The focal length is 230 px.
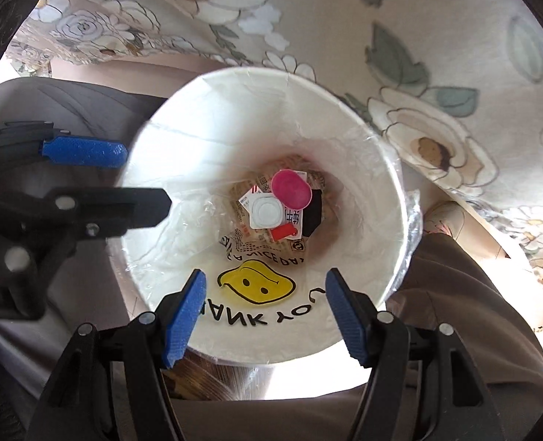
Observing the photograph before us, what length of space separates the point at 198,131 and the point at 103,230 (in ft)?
0.599

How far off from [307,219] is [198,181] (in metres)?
0.200

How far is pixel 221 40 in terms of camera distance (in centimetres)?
12.3

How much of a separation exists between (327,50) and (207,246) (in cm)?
27.7

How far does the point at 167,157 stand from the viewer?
0.702ft

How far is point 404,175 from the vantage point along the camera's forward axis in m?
0.143

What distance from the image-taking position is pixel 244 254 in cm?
36.8

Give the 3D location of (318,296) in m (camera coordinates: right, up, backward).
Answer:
(0.052, -0.083, -0.233)

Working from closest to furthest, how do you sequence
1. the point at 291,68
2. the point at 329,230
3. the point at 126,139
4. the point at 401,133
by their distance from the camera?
the point at 401,133, the point at 291,68, the point at 126,139, the point at 329,230

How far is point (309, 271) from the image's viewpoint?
32.0 cm

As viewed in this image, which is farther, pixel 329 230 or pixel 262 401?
pixel 329 230

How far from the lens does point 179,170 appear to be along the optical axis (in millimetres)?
242

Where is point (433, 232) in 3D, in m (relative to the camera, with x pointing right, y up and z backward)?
(0.289, -0.022, -0.325)

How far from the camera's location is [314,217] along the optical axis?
0.396 meters

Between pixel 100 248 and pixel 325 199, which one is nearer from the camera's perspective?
pixel 100 248

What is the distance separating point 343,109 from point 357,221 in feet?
0.429

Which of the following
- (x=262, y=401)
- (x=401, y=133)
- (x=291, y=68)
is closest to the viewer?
(x=401, y=133)

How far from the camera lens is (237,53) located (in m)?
0.142

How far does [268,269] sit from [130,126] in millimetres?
281

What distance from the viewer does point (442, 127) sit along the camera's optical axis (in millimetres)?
74

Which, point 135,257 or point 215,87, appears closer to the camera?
point 215,87

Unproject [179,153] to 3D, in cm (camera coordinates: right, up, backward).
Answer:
(-10.1, 7.3, -22.5)

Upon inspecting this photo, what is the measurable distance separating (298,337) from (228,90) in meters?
0.235
